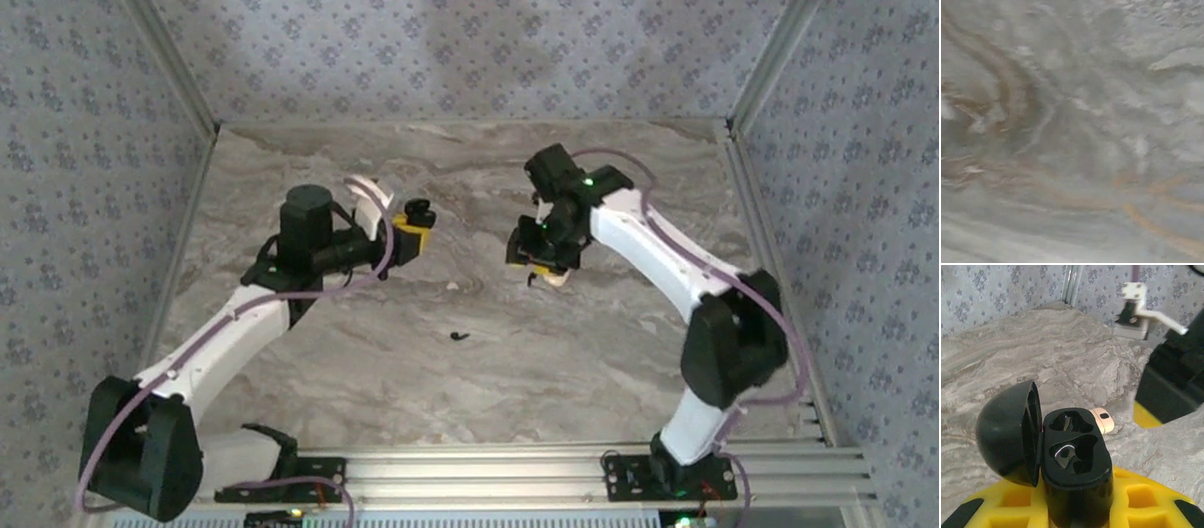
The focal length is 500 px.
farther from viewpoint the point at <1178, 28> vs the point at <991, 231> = The point at <991, 231>
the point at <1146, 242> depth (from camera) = 0.22 m
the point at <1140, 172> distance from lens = 0.22 m
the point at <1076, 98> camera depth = 0.22 m
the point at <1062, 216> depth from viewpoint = 0.23 m
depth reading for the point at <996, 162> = 0.24 m
